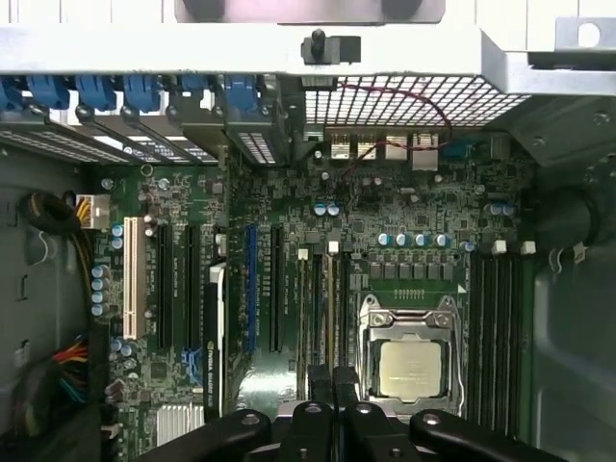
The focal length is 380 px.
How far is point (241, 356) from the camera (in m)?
0.241
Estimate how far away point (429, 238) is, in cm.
27.6
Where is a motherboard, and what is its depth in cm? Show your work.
Location: (246, 278)
Edges: (94, 316), (488, 265)
Size in the image = sqrt((488 - 94)**2 + (316 - 265)**2) = 397 px
True size ~ 28.8 cm
Depth = focal length * true size / size in the image = 380 * 28.8 / 397 = 27.6 cm
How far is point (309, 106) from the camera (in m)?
0.206
